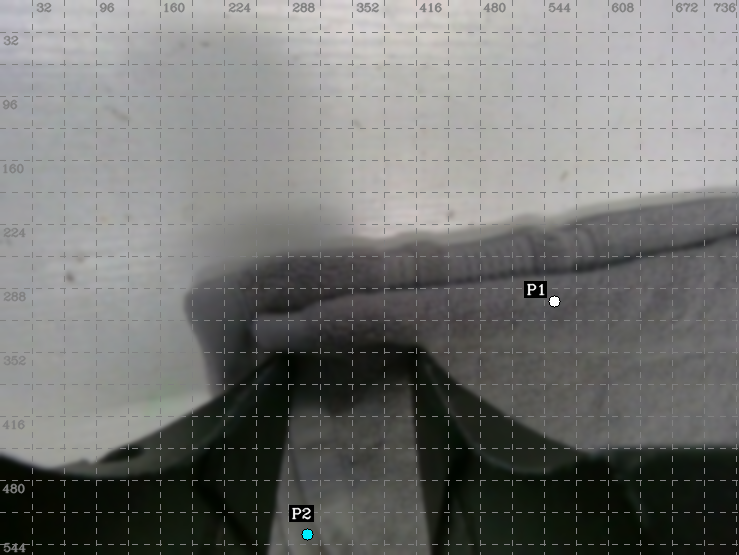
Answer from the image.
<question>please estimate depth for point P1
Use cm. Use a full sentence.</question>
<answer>Measured from the camera, point P1 is 16.2 centimeters away.</answer>
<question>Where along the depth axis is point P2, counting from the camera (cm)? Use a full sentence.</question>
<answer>In camera coordinates, point P2 has a depth of 18.2 centimeters.</answer>
